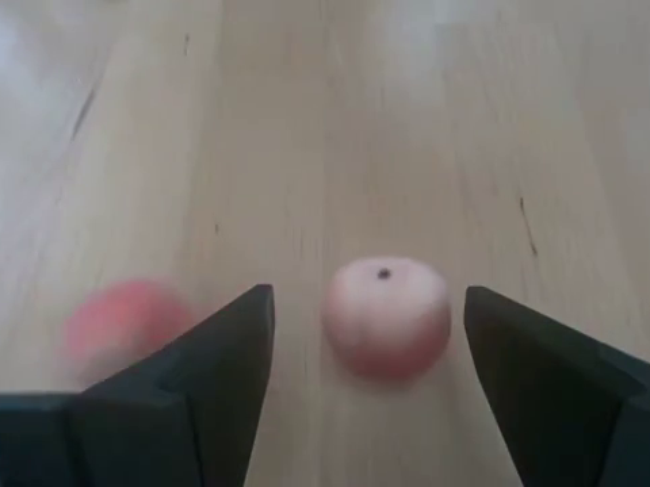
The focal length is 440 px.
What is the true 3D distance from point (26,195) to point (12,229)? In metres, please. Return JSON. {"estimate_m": 0.014}
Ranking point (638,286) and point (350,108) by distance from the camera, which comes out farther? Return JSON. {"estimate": "point (350,108)"}
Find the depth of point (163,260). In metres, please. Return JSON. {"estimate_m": 0.146}
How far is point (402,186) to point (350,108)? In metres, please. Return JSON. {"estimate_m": 0.040}
